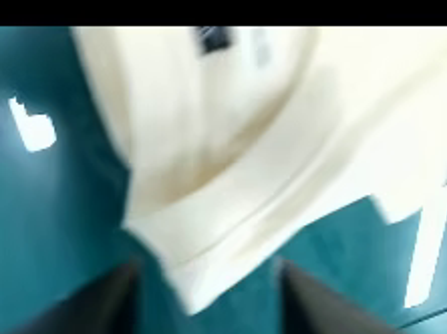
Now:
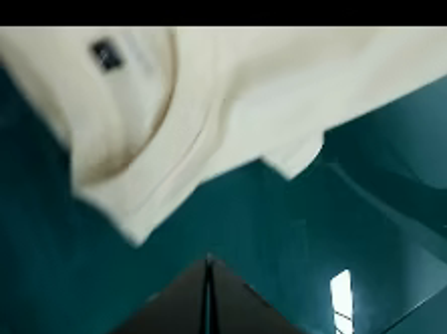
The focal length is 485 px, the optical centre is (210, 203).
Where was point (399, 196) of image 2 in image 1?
out of view
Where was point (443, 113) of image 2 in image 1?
out of view
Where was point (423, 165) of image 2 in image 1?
out of view
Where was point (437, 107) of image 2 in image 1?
out of view
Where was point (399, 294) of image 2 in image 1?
out of view
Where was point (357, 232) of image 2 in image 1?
out of view
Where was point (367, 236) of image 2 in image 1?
out of view
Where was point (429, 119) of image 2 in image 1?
out of view
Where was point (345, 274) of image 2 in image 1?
out of view
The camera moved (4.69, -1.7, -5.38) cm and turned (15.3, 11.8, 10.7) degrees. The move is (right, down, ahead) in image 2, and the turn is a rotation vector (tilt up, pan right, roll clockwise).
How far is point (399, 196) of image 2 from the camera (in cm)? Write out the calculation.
In image 1: out of view, so can't triangulate
Estimated depth: about 46.5 cm
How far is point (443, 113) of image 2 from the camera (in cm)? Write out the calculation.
In image 1: out of view, so can't triangulate
Estimated depth: about 47.9 cm
